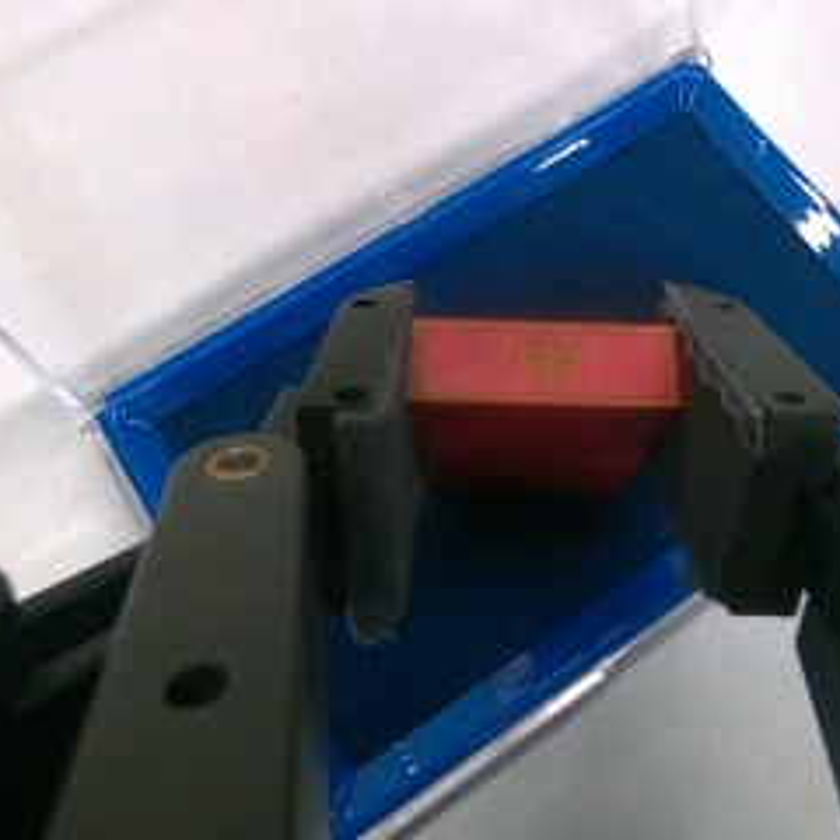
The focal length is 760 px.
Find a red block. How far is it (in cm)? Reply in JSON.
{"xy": [547, 400], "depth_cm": 8.3}
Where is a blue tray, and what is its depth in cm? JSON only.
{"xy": [656, 197], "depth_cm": 14.4}
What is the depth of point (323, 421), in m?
0.076
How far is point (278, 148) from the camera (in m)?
0.166
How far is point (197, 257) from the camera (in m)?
0.158
